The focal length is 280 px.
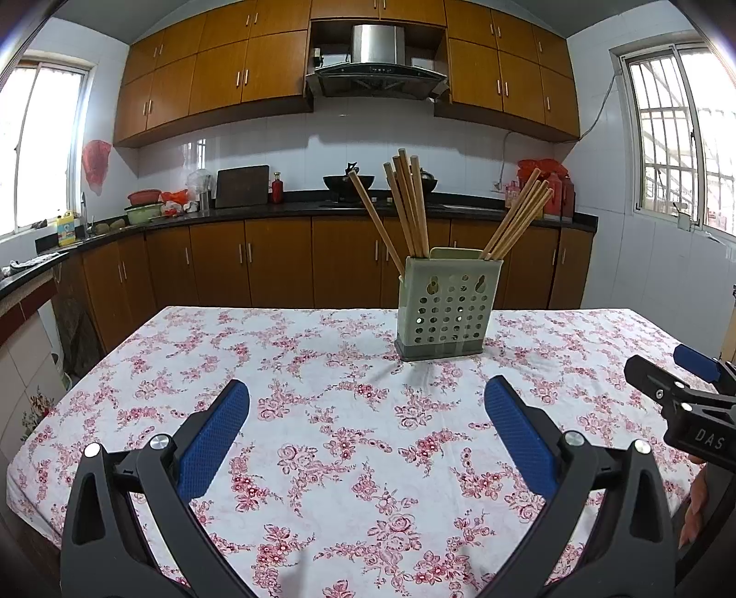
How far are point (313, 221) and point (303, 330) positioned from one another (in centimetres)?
112.4

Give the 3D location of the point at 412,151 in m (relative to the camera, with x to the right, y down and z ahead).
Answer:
(0.332, -1.075, 1.853)

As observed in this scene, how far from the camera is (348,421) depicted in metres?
0.273

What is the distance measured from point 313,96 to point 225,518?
7.218 ft

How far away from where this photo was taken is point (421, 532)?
0.155 m

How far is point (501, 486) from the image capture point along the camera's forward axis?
0.186 m

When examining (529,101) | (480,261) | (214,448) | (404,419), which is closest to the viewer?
(214,448)

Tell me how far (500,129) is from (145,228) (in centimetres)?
268.1

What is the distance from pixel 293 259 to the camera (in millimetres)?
1518

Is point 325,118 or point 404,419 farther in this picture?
point 325,118

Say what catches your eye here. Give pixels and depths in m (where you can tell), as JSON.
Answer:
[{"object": "wok", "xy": [343, 182]}, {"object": "floral tablecloth", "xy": [322, 414], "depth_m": 0.280}, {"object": "dark kitchen counter", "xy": [295, 209], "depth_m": 1.458}, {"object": "pale green perforated utensil holder", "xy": [447, 307], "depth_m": 0.365}]

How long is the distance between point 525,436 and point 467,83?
79.46 inches

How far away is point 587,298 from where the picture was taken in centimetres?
165.0

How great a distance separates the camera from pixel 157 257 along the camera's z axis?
1.445 metres

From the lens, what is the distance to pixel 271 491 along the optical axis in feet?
0.605

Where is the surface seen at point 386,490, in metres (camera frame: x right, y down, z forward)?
(0.016, 0.157, 0.194)

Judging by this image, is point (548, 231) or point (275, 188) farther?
point (275, 188)

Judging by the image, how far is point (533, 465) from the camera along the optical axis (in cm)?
6.5
